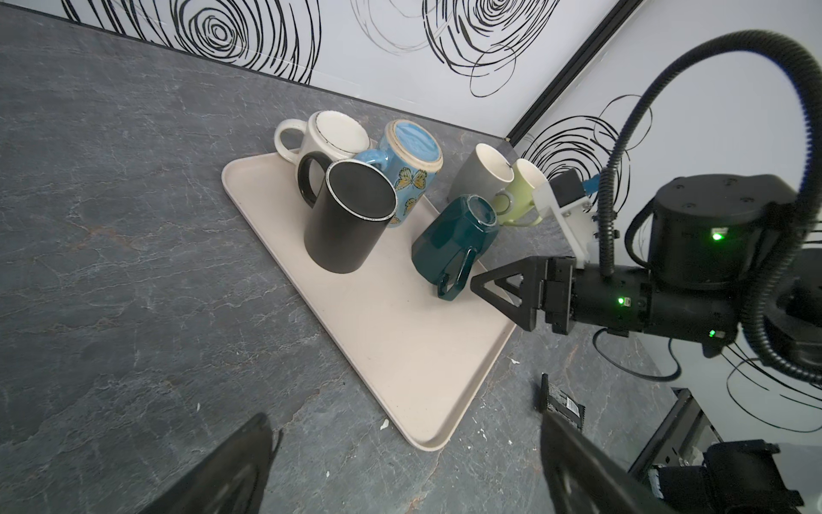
Prompt: In the camera image, does the matte black cylindrical mug near (355,200) fail to be on the gripper's left?
A: no
B: yes
Response: A

Prompt: From the camera's view, which way, left or right, would the gripper need to slide to meet the dark teal mug near (460,234)?
A: left
B: right
Response: B

Prompt: In the camera's view, shifting the gripper which way, right or left, would narrow the sideways gap to the matte black cylindrical mug near (355,200)?
A: left
B: right
Response: A

